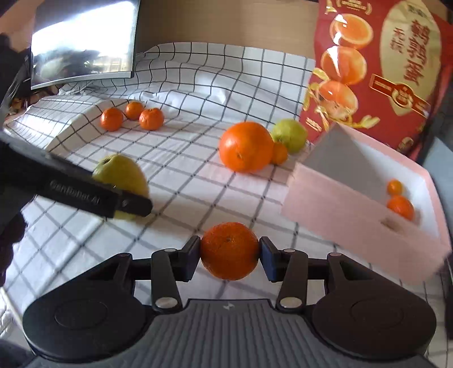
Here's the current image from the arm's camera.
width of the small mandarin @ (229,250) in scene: 3.4 cm
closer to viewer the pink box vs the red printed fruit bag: The pink box
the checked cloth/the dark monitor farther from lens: The dark monitor
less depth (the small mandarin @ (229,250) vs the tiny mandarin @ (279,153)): The small mandarin
